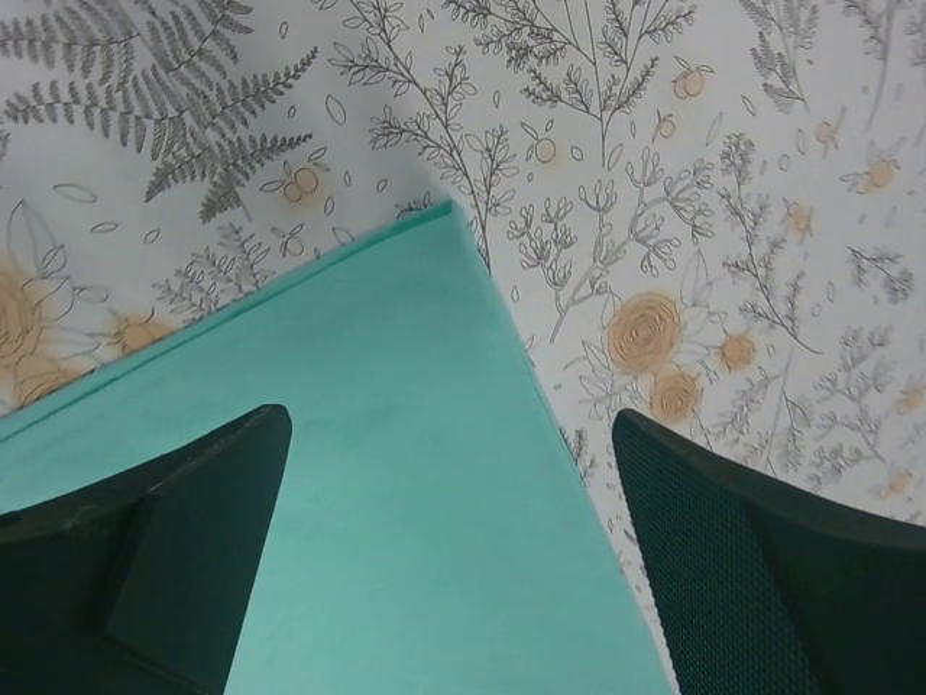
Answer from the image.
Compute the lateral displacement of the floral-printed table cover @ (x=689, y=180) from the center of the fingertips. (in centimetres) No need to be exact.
right by 10

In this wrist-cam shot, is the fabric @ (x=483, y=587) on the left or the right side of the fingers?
right

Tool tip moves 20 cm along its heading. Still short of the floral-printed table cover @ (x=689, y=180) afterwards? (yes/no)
No.

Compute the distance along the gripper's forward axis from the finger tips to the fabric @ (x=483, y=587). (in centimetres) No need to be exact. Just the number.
1

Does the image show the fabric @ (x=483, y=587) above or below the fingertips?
Below.

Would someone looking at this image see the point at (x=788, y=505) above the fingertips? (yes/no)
No.

